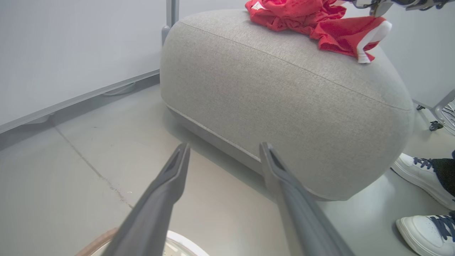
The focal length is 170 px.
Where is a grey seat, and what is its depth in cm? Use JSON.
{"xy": [284, 100], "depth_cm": 30.0}
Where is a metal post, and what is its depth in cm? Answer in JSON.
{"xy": [172, 11], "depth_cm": 63.4}
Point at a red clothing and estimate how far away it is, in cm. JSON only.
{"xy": [305, 17], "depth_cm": 32.6}
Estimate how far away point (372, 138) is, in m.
0.262
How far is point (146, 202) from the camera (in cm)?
6.3
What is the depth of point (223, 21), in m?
0.363
